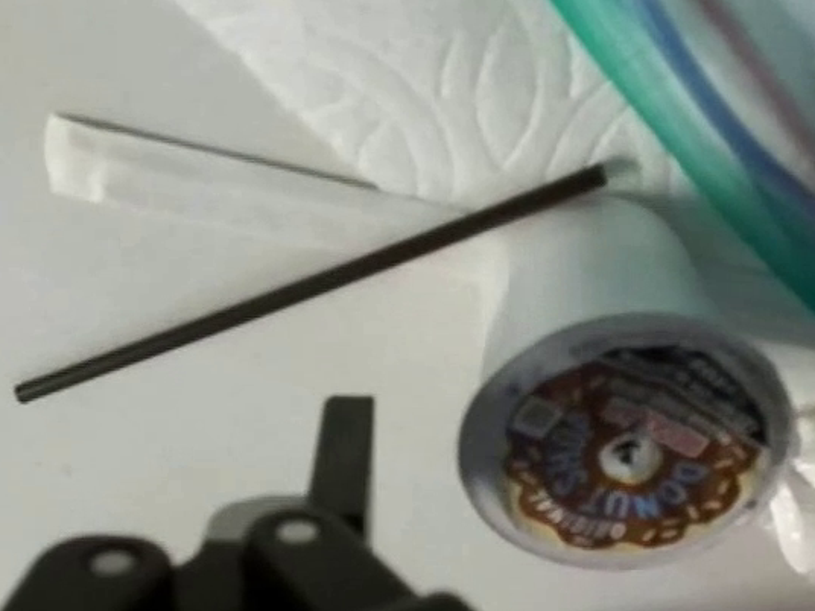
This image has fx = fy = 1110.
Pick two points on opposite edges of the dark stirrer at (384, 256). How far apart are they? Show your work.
Real size: about 12.1 cm
Opposite edges: (15, 397), (611, 171)
Size in the image = sqrt((611 - 15)^2 + (397 - 171)^2) = 637 px
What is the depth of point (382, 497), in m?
0.238
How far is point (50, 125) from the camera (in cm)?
18.2
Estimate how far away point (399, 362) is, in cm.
21.4
